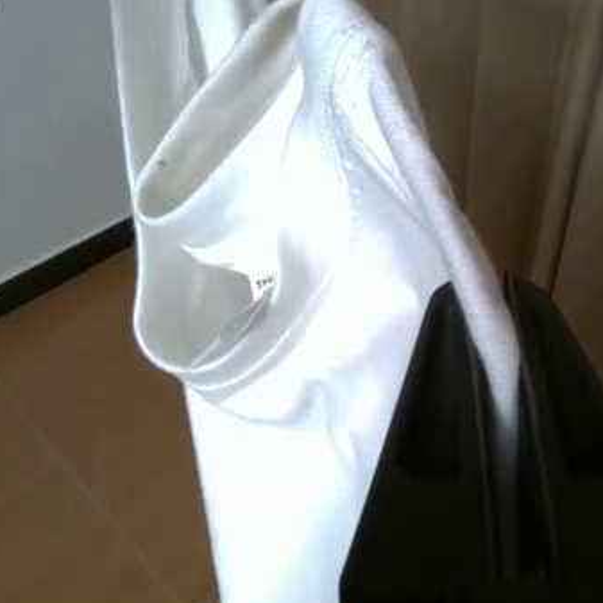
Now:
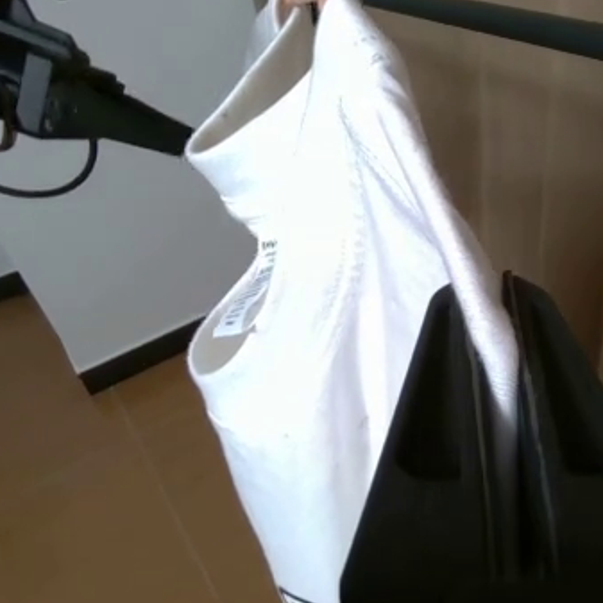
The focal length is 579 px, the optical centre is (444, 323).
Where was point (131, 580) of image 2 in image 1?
[34, 547]
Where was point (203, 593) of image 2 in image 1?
[122, 548]
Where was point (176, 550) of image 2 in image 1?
[82, 508]
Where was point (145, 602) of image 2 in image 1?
[56, 567]
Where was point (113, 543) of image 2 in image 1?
[4, 511]
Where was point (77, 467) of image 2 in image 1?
out of view
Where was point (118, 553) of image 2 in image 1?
[13, 521]
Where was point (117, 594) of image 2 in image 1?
[20, 565]
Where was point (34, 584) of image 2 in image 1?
out of view
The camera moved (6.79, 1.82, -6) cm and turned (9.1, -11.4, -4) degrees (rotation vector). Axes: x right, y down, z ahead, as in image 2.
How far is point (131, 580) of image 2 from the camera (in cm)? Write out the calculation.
In image 1: (34, 547)
Lens distortion: too large to triangulate
Depth ≈ 127.2 cm
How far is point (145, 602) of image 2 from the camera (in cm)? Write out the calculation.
In image 1: (56, 567)
Lens distortion: too large to triangulate
Depth ≈ 123.8 cm
